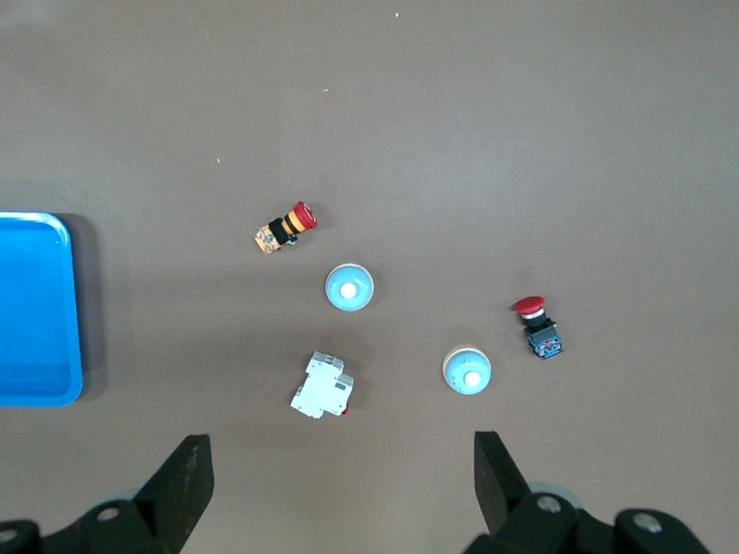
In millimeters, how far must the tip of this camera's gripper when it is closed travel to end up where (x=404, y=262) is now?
445

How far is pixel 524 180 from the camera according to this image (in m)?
0.578

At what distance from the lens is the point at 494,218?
586 mm

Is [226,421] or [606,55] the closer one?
[606,55]

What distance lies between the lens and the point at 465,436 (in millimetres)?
630

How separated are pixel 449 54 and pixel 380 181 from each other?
18.0 centimetres

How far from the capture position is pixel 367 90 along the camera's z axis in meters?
0.568

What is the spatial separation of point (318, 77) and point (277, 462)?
0.531m

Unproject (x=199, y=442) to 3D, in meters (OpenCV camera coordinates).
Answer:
(-0.056, 0.053, 0.144)

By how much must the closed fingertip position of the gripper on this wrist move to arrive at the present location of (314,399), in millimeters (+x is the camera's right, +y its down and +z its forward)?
(-65, 100, 424)

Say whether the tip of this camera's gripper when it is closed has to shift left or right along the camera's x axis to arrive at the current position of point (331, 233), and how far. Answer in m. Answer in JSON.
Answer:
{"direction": "left", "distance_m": 0.042}

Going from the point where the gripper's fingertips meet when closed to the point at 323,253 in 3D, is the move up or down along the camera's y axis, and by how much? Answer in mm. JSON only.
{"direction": "up", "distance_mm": 94}

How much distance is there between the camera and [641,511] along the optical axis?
0.099m

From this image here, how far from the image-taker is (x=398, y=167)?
0.581 metres

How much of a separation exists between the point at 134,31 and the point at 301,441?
1.934ft

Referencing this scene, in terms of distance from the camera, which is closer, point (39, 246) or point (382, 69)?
point (382, 69)

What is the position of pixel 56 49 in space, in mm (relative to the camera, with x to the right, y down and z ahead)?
(-407, -296, 570)

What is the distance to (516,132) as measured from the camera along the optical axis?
22.44 inches

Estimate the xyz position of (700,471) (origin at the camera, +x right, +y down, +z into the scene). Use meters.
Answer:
(0.465, 0.273, 0.627)

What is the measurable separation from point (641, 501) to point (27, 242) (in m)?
0.933

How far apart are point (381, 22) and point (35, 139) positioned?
1.572 ft

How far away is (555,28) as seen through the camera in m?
0.551

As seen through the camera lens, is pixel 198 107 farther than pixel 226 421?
No

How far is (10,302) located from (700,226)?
93.9 cm

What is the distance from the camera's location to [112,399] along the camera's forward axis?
0.636 m
